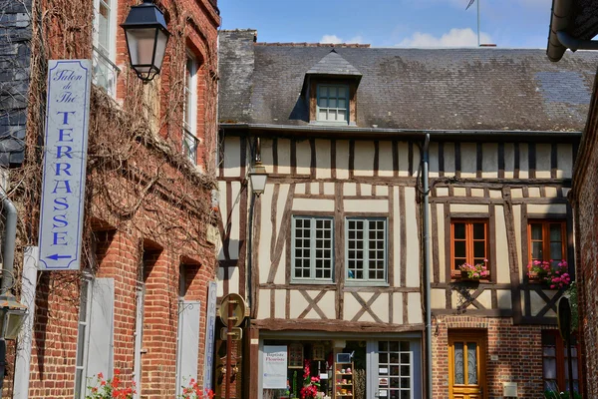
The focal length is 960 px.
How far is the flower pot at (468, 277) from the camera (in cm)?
1615.6
